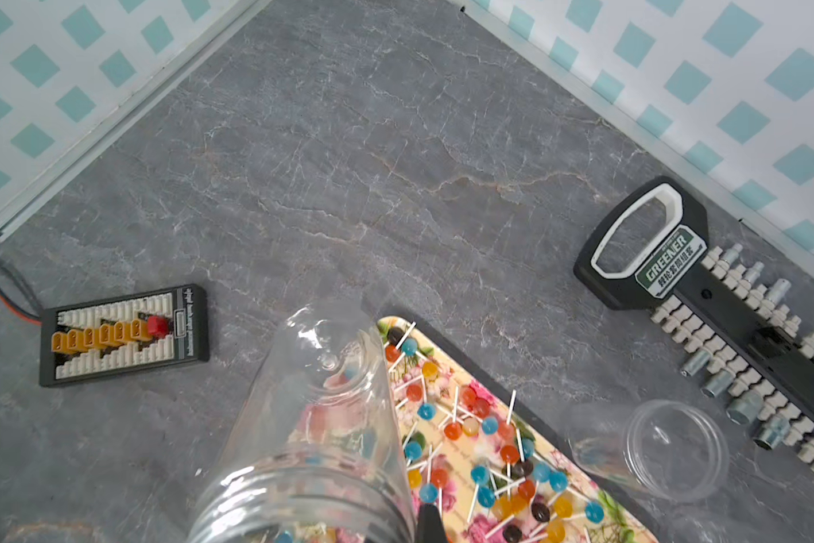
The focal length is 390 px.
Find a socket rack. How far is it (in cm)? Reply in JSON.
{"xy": [722, 314], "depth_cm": 34.5}
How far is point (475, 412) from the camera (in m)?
0.332
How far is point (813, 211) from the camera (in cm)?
36.7
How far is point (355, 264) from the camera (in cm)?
37.3
